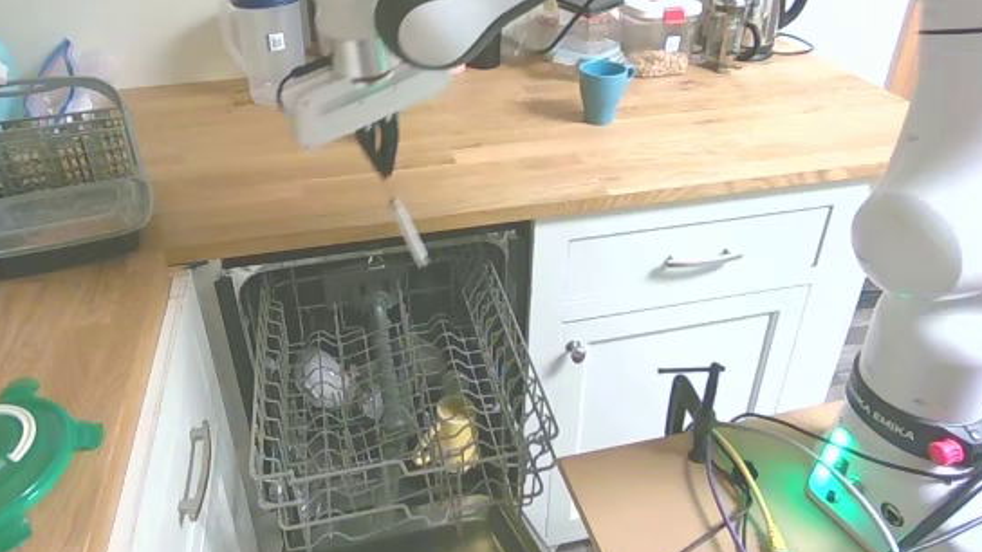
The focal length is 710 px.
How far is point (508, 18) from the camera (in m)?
0.605
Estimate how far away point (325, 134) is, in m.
0.790
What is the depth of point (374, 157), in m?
0.862
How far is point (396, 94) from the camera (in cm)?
81.4
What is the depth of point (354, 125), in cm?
80.5
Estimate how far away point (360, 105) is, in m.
0.794
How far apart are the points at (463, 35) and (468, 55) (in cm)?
2.2
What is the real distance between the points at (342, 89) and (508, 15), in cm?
23.3
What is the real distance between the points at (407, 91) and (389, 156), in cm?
9.4
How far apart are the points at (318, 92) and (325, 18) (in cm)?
7.9
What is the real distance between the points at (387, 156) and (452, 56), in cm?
27.3
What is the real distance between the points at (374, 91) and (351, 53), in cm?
7.8
